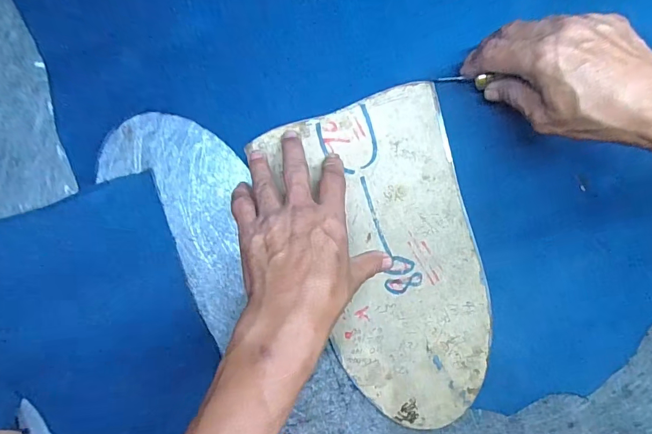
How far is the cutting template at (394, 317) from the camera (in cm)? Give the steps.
Edge pixels: (337, 109), (448, 425)
True span: about 30.3 cm
Apparent span = sqrt((448 - 337)^2 + (425 - 109)^2) = 335 px
Focal length: about 420 px
Depth = focal length * true span / apparent span = 420 * 30.3 / 335 = 38.0 cm
